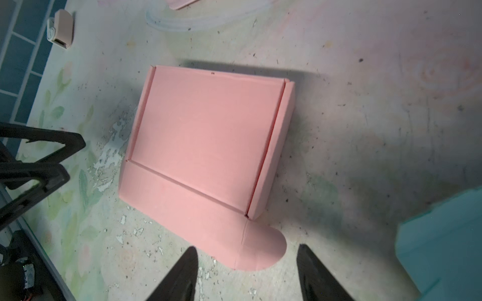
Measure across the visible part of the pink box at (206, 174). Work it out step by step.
Actual size ≈ 14.1 cm
Opposite edges: (199, 247), (218, 72)
Size in pixels = √((218 - 199)² + (247 - 72)²) = 176 px
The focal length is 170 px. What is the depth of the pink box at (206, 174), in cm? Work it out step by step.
Depth = focal length · actual size / size in pixels = 170 · 14.1 / 176 = 13.6 cm
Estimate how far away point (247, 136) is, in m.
0.134
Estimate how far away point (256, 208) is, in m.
0.127
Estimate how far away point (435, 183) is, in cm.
12.1
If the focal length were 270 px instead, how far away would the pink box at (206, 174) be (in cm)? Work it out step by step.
Depth = focal length · actual size / size in pixels = 270 · 14.1 / 176 = 21.6 cm
